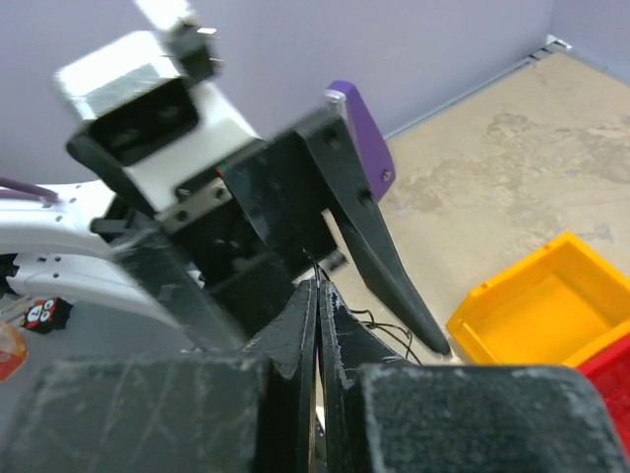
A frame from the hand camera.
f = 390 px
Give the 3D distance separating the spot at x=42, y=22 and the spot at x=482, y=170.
64.5 cm.
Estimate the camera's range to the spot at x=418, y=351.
50.4 cm.
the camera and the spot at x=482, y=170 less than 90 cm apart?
Yes.
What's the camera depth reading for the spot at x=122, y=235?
29.5 cm.
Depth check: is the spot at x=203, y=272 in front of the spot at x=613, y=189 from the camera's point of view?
Yes.
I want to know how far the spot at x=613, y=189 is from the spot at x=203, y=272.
60.9 cm.
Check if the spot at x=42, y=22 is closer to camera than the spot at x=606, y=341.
No.
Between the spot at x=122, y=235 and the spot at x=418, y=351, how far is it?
37.9 cm.
